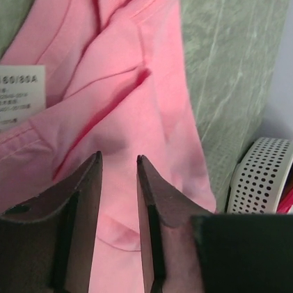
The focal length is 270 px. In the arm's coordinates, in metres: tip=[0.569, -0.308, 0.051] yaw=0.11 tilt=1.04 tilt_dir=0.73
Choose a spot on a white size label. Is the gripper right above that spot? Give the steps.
White size label: pixel (10, 98)
Going straight down, the gripper lands at: (98, 152)
Offset right in the image ≈ -0.043 m
Offset up in the image ≈ 0.040 m
Image right, in the arm's axes = (cos(yaw), sin(yaw)) = (cos(0.11), sin(0.11)) = (0.994, 0.110)
Image up, in the arm's axes = (-sin(yaw), cos(yaw)) = (-0.110, 0.994)
Move = offset right × image right + offset up × image up = -0.043 × (0.994, 0.110) + 0.040 × (-0.110, 0.994) = (-0.047, 0.035) m
Target = tip + move = (0.569, -0.308) + (-0.047, 0.035) = (0.522, -0.273) m
Length of the move = √((-0.047)² + 0.035²) = 0.059 m
Lined up (within 0.02 m)? 0.059 ≥ 0.02, so no
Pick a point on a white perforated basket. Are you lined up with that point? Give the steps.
White perforated basket: pixel (263, 171)
Going straight down, the gripper lands at: (98, 152)
Offset right in the image ≈ 0.384 m
Offset up in the image ≈ -0.172 m
Image right, in the arm's axes = (cos(yaw), sin(yaw)) = (cos(0.11), sin(0.11)) = (0.994, 0.110)
Image up, in the arm's axes = (-sin(yaw), cos(yaw)) = (-0.110, 0.994)
Move = offset right × image right + offset up × image up = 0.384 × (0.994, 0.110) + (-0.172) × (-0.110, 0.994) = (0.401, -0.129) m
Target = tip + move = (0.569, -0.308) + (0.401, -0.129) = (0.970, -0.437) m
Length of the move = √(0.401² + (-0.129)²) = 0.421 m
Lined up (within 0.02 m)? 0.421 ≥ 0.02, so no
